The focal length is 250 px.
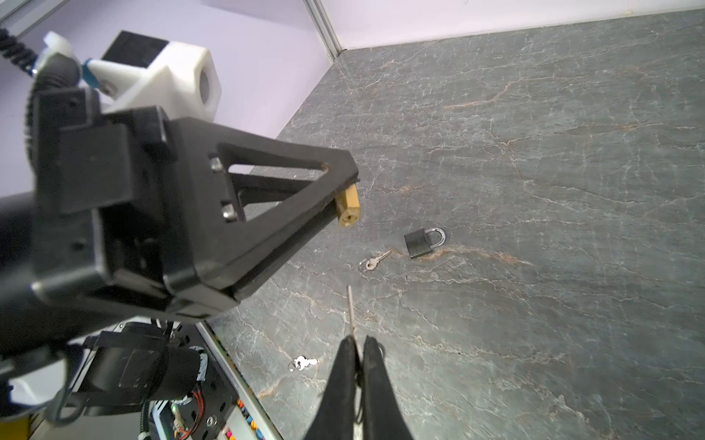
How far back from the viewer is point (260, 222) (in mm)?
98

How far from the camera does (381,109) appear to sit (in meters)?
0.516

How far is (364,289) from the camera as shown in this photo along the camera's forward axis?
336 mm

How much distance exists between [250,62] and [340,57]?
0.254 m

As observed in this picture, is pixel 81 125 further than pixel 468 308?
No

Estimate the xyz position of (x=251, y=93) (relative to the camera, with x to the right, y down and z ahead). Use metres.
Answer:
(-0.266, -0.282, 0.628)

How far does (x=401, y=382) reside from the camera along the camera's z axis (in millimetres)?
266

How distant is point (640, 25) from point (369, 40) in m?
0.529

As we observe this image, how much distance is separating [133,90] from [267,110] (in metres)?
0.603

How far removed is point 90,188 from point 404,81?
55.5cm

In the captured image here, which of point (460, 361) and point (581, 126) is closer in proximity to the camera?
point (460, 361)

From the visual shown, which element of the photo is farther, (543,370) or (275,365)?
(275,365)

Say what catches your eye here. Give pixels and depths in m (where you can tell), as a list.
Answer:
- key (350,308)
- brass padlock (348,207): 0.125 m

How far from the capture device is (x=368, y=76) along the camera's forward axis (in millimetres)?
602

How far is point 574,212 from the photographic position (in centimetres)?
27.5

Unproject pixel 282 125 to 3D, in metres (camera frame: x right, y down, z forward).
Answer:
(-0.211, -0.232, 0.710)

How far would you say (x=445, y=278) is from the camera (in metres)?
0.299

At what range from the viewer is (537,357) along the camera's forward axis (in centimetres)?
23.0
